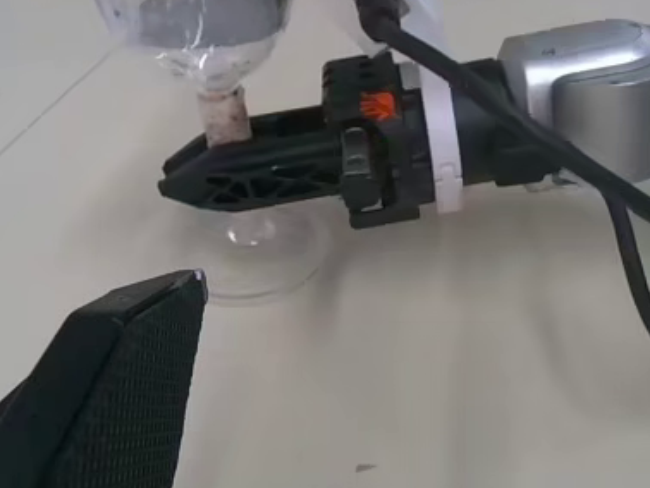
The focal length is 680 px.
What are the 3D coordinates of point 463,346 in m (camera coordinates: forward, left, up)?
(0.282, -0.058, -0.043)

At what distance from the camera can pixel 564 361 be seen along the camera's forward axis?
27.4cm

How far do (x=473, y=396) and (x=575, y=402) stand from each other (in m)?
0.040

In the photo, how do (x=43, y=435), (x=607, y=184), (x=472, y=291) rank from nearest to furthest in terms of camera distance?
(x=43, y=435) → (x=607, y=184) → (x=472, y=291)

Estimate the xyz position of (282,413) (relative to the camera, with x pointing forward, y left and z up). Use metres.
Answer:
(0.260, 0.015, -0.064)

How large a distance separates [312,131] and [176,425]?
177 millimetres

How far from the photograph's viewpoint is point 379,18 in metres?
0.211

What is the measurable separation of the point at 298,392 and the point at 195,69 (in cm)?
12.6

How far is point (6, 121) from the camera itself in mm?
423

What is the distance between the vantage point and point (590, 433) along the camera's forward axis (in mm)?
249

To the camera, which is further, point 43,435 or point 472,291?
point 472,291

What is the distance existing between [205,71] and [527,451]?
0.177m

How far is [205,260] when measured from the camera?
1.034 feet

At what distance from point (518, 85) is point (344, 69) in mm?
67

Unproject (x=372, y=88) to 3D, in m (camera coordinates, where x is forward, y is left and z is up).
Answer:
(0.249, -0.018, 0.058)

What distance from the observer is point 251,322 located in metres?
0.292

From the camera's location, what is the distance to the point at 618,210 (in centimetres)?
22.5

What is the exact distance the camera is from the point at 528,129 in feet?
0.691

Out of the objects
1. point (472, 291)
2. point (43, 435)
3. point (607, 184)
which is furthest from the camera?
point (472, 291)

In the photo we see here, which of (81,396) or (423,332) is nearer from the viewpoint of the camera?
(81,396)

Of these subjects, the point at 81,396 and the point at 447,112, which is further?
the point at 447,112

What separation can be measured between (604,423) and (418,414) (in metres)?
0.071

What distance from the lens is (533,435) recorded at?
250 mm
